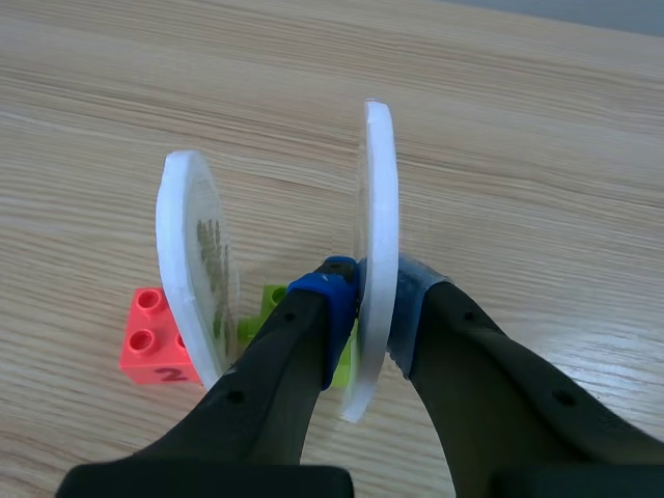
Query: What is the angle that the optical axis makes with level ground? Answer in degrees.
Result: Roughly 56°
